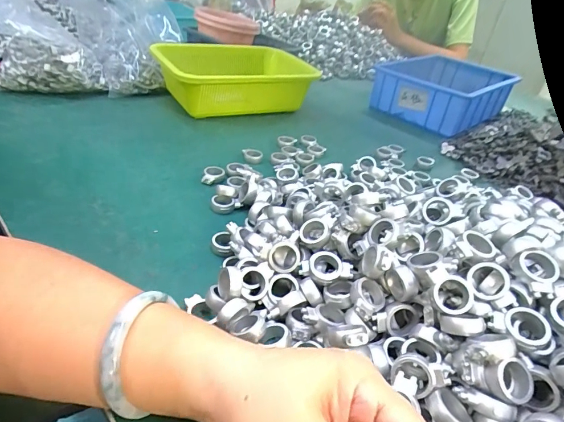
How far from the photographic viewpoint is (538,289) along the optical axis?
0.813 ft

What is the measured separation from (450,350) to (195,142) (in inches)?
16.42

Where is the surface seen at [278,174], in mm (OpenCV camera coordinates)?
(-4, -43, 449)

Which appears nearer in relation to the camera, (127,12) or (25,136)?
(25,136)

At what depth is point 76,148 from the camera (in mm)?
486

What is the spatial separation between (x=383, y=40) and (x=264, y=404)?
1072 mm

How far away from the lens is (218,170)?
18.29 inches

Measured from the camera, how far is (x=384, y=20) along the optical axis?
113.3 centimetres

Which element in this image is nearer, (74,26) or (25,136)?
(25,136)

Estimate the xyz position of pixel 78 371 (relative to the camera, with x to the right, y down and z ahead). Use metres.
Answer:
(-0.106, 0.084, 0.198)

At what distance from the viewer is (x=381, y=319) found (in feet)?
0.899

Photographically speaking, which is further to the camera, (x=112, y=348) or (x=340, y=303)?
(x=340, y=303)

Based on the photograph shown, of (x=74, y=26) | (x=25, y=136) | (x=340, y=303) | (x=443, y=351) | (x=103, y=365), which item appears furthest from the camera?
(x=74, y=26)

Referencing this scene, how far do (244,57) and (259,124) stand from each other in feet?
0.599

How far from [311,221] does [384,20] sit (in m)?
1.031

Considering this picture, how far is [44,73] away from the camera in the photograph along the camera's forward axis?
580 mm

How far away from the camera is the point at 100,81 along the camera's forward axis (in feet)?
2.079

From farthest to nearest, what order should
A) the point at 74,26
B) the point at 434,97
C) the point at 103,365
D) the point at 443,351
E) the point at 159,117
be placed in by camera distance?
the point at 74,26 → the point at 434,97 → the point at 159,117 → the point at 443,351 → the point at 103,365

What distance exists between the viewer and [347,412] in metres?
0.172

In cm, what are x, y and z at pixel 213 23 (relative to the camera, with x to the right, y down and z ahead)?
(-15.3, -42.2, 85.2)

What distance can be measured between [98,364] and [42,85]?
56.0cm

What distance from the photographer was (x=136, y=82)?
644mm

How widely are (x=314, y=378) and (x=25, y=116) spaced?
0.576 m
